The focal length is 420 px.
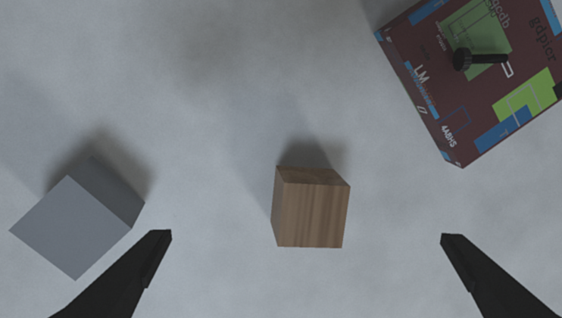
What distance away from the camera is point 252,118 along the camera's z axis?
0.760 feet

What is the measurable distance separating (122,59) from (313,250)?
15.3 cm

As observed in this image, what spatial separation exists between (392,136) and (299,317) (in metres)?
0.129

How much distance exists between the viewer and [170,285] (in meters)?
0.249

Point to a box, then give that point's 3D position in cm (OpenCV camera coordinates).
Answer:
[482, 89], at (11.0, -3.8, 22.3)

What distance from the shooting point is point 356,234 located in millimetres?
258

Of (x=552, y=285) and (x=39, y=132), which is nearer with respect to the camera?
(x=39, y=132)

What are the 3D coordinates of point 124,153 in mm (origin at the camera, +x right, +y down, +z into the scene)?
(-84, -3, 227)

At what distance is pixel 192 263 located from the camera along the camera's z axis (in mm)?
247

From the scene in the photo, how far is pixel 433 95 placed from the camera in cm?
22.0

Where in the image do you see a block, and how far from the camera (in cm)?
(309, 207), 21.2 cm

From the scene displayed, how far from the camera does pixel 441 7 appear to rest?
0.209 m

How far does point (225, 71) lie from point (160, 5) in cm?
4.5

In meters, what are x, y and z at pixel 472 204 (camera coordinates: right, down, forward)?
(0.123, 0.029, 0.264)

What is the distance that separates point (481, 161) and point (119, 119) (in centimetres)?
21.5

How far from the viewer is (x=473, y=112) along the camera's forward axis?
226 mm

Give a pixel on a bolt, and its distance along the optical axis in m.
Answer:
(466,59), 0.206 m

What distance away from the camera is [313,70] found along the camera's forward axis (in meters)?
0.230

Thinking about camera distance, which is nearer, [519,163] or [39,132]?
[39,132]
